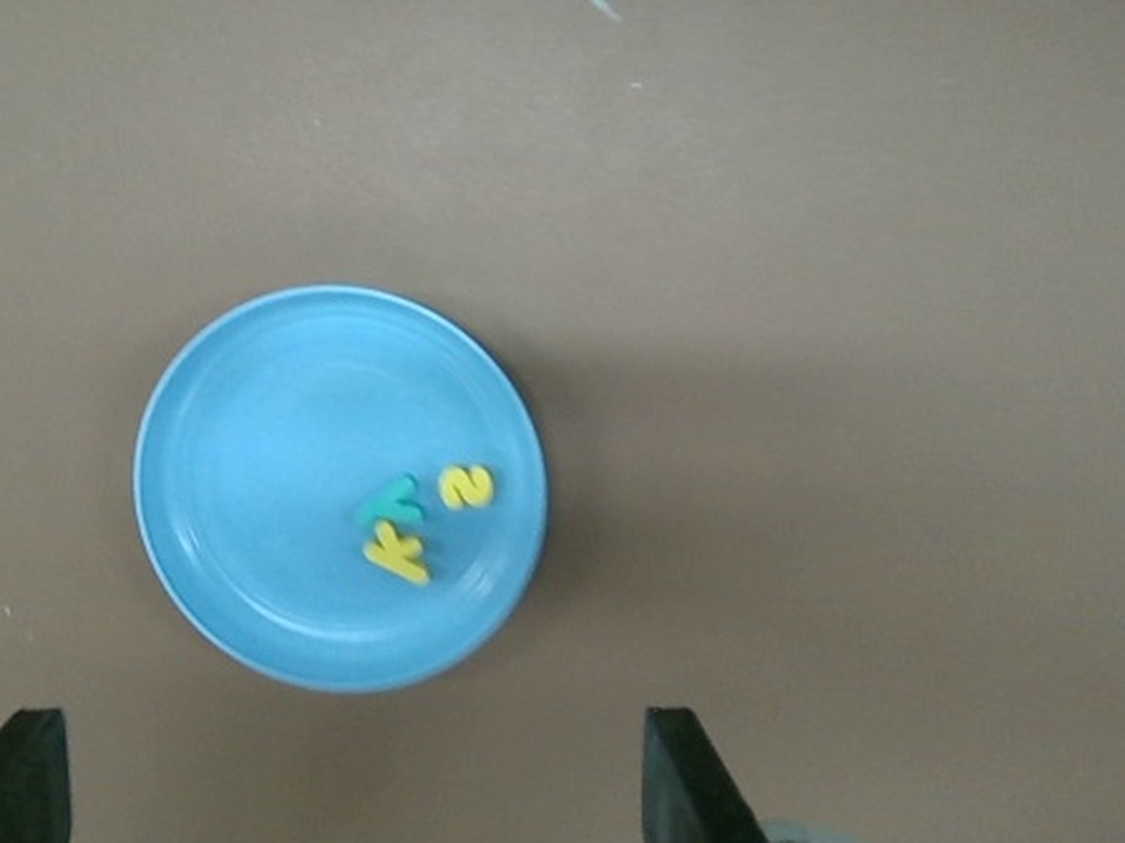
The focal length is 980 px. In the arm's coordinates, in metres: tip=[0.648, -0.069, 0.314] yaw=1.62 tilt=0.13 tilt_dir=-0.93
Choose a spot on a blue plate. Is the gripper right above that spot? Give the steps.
Blue plate: pixel (320, 393)
Going straight down, the gripper lands at: (468, 388)
Gap right in the picture ≈ -0.072 m
Gap up in the picture ≈ -0.002 m
Picture right, in the arm's axes = (cos(yaw), sin(yaw)) = (cos(1.62), sin(1.62)) = (-0.049, 0.999)
Picture up, in the arm's axes = (-sin(yaw), cos(yaw)) = (-0.999, -0.049)
Move = gap right × picture right + gap up × picture up = -0.072 × (-0.049, 0.999) + (-0.002) × (-0.999, -0.049) = (0.006, -0.072) m
Target = tip + move = (0.648, -0.069) + (0.006, -0.072) = (0.654, -0.141) m
Length of the move = √(0.006² + (-0.072)²) = 0.072 m
Lined up (within 0.02 m)? 0.072 ≥ 0.02, so no
